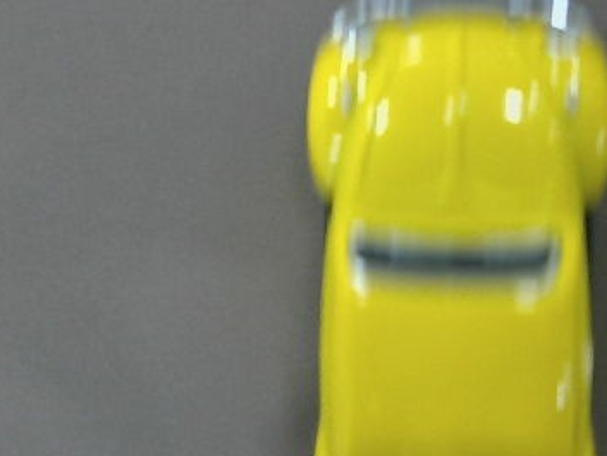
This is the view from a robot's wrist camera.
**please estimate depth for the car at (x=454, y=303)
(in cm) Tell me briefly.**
Relative to the camera, the car at (x=454, y=303) sits at a depth of 11.5 cm.

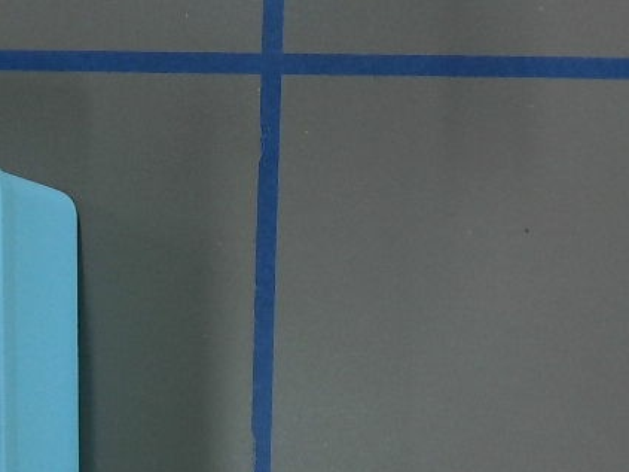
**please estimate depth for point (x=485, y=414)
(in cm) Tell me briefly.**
Relative to the camera, point (x=485, y=414) sits at a depth of 34.8 cm.

